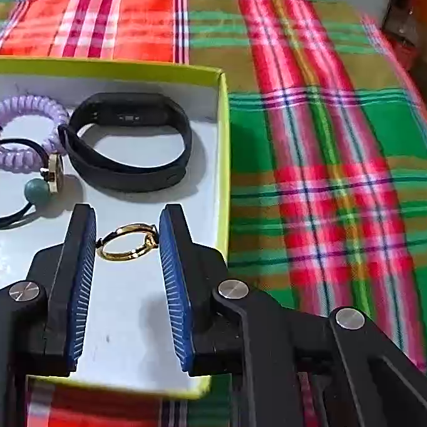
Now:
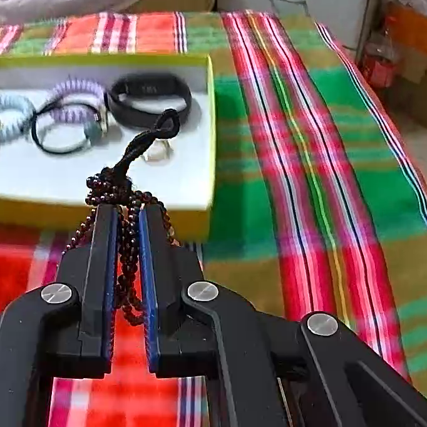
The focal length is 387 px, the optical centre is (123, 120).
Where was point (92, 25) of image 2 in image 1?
[62, 4]
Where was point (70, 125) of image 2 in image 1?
[10, 173]
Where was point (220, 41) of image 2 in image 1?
[236, 35]
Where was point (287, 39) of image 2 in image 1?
[326, 37]
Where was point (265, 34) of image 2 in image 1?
[296, 26]
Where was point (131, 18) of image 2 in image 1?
out of view
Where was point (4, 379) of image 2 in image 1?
on the gripper
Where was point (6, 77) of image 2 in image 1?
out of view
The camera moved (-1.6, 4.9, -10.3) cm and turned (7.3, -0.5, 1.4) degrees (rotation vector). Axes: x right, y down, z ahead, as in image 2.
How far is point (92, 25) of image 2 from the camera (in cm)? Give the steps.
Same point in image 1: (62, 4)
Lens distortion: too large to triangulate
Estimated depth: about 40.9 cm
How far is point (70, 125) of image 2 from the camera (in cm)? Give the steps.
Same point in image 1: (10, 173)
Lens distortion: too large to triangulate
Estimated depth: about 29.2 cm
